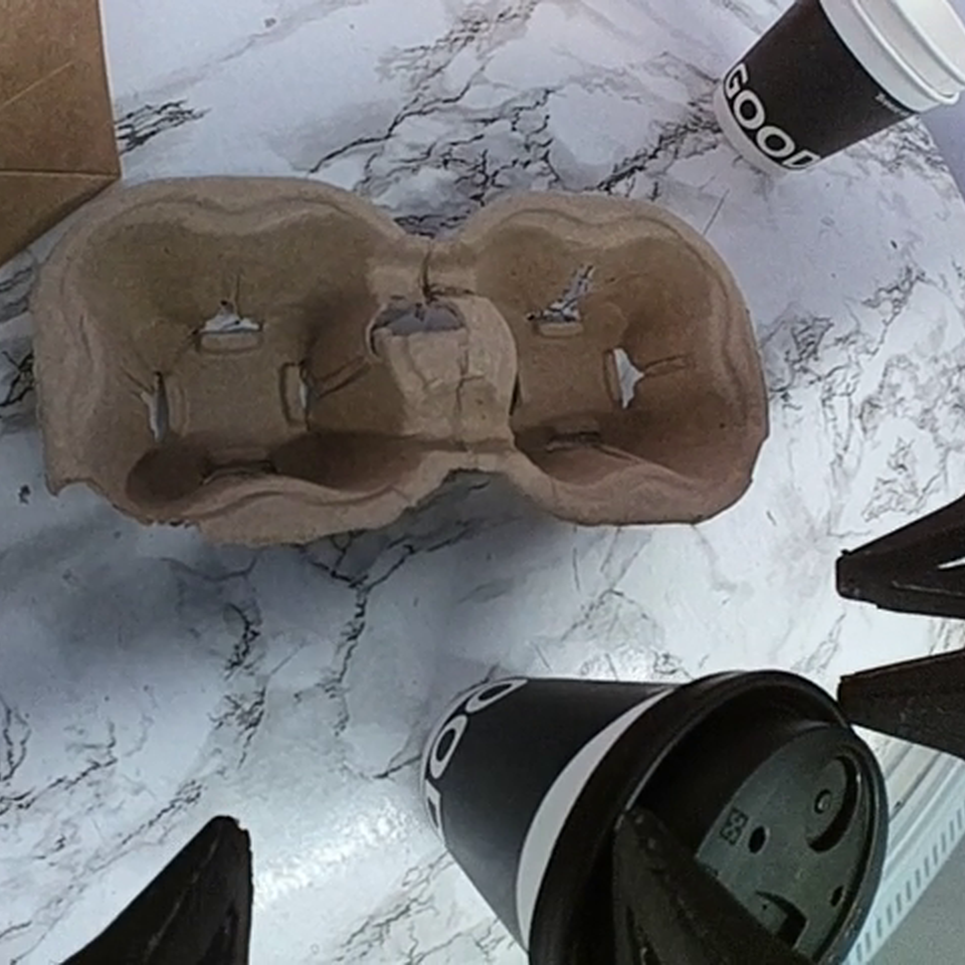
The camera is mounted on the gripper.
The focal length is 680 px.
In 3D, how far are the fingertips from the cup seen at <839, 71>?
A) 32.0 centimeters
B) 15.8 centimeters
A)
